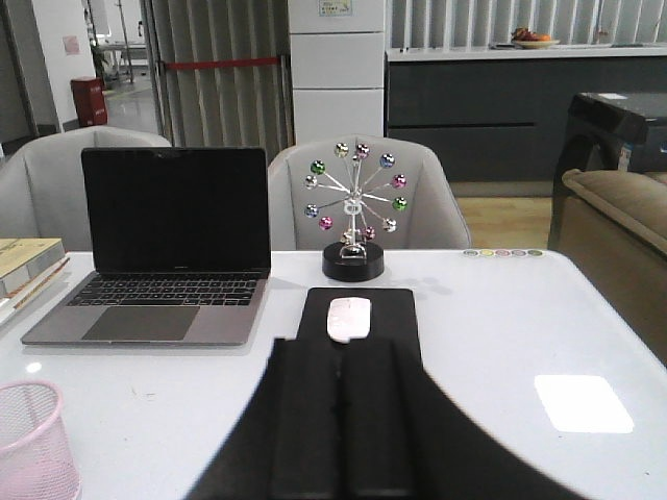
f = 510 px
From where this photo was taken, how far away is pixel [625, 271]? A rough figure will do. The picture puts pixel [625, 271] at a depth of 1.36 metres.
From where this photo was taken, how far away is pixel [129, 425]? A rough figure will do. The picture puts pixel [129, 425] at a depth of 0.55 metres.
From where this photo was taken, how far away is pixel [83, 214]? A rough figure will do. The picture puts pixel [83, 214] at a depth of 1.25 metres.
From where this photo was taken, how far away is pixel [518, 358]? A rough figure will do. The picture puts pixel [518, 358] at a depth of 0.64 metres.
